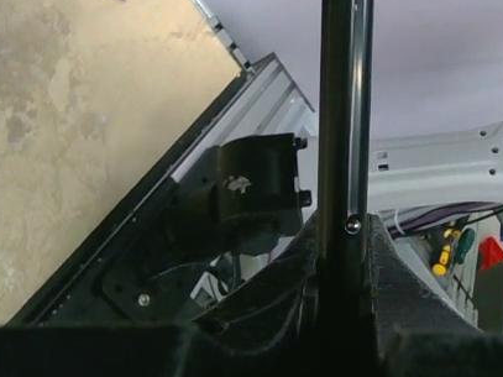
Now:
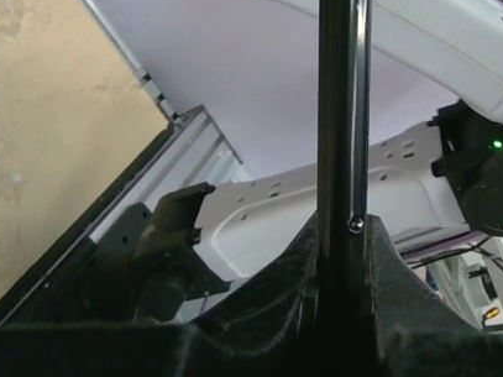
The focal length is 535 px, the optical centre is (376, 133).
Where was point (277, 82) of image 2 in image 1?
hidden
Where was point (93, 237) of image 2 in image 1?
[174, 177]
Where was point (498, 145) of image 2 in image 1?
moved
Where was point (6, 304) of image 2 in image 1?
[99, 235]
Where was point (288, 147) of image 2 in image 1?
hidden
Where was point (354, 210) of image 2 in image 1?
on the gripper
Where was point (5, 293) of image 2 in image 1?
[98, 225]
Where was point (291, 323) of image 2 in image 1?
on the gripper
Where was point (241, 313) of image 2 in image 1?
on the gripper
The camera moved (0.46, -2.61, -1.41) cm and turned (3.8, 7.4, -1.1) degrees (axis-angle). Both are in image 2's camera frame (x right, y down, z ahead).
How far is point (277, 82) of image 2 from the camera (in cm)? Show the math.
In image 1: hidden, so can't triangulate
Depth ~ 67.7 cm
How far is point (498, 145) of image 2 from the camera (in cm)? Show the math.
In image 1: it moved, so can't triangulate
Depth ~ 33.0 cm
